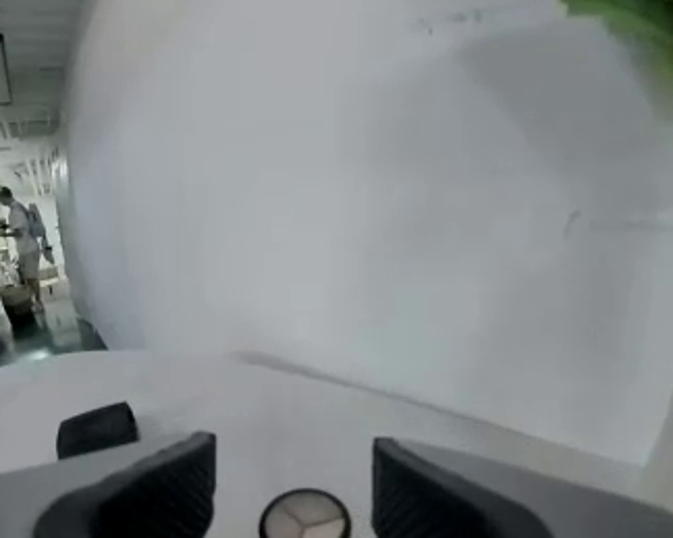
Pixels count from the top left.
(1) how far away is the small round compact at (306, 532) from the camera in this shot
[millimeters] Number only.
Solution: 128
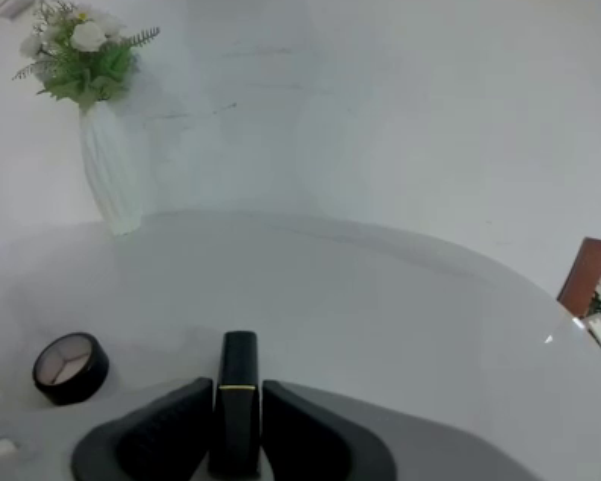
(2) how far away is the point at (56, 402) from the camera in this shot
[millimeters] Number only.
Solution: 63
